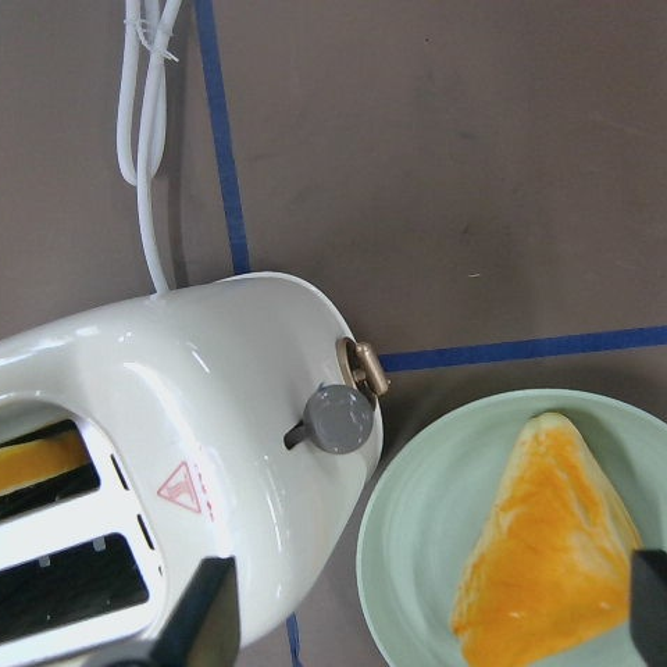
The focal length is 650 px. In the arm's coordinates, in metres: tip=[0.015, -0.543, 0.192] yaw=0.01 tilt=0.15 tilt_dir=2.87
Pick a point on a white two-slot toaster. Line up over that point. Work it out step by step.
White two-slot toaster: pixel (182, 388)
Where the gripper would land: (453, 423)
Offset right in the image: about -0.078 m
Offset up in the image: about 0.040 m
Image right, in the arm's axes = (cos(yaw), sin(yaw)) = (cos(0.01), sin(0.01)) = (1.000, 0.010)
Image up, in the arm's axes = (-sin(yaw), cos(yaw)) = (-0.010, 1.000)
Move = offset right * image right + offset up * image up = -0.078 * (1.000, 0.010) + 0.040 * (-0.010, 1.000) = (-0.078, 0.039) m
New position = tip + move = (0.015, -0.543) + (-0.078, 0.039) = (-0.063, -0.504) m
Length of the move = sqrt((-0.078)^2 + 0.039^2) = 0.087 m
Lined up to begin with (within 0.02 m)? 0.087 >= 0.02, so no
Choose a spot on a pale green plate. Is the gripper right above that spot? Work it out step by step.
Pale green plate: pixel (432, 496)
Where the gripper would land: (453, 423)
Offset right in the image: about -0.013 m
Offset up in the image: about -0.045 m
Image right, in the arm's axes = (cos(yaw), sin(yaw)) = (cos(0.01), sin(0.01)) = (1.000, 0.010)
Image up, in the arm's axes = (-sin(yaw), cos(yaw)) = (-0.010, 1.000)
Move = offset right * image right + offset up * image up = -0.013 * (1.000, 0.010) + (-0.045) * (-0.010, 1.000) = (-0.013, -0.045) m
New position = tip + move = (0.015, -0.543) + (-0.013, -0.045) = (0.002, -0.588) m
Length of the move = sqrt((-0.013)^2 + (-0.045)^2) = 0.047 m
Lined up (within 0.02 m)? 0.047 >= 0.02, so no
